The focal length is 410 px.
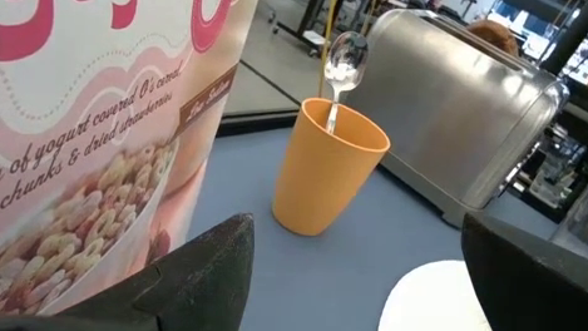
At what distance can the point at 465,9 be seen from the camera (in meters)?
4.314

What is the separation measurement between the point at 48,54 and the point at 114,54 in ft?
0.076

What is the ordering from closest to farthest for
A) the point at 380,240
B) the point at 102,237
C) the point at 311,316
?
1. the point at 102,237
2. the point at 311,316
3. the point at 380,240

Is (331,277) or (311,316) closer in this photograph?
(311,316)

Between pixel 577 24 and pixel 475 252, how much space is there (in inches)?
47.54

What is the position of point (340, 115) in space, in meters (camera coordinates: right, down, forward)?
(0.043, -0.046, 0.375)

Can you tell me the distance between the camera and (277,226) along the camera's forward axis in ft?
1.187

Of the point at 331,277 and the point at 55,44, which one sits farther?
the point at 331,277

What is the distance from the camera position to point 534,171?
2.437 feet

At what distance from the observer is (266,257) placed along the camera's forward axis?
32.4 centimetres

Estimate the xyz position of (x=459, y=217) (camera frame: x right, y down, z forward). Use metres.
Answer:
(0.200, 0.063, 0.480)

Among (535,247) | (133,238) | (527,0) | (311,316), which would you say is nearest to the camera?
(535,247)

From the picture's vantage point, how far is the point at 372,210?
45.2cm

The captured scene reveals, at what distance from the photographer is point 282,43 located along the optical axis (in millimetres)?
4265

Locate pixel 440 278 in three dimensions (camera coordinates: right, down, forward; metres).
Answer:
(0.142, 0.110, 0.384)

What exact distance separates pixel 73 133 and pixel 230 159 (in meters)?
0.318

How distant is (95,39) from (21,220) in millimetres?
47

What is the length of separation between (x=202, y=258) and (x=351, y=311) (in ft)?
0.844

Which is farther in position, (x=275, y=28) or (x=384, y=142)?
(x=275, y=28)

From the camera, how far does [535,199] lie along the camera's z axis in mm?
673

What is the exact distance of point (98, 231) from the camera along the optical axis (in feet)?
0.470

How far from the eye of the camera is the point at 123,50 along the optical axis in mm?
111
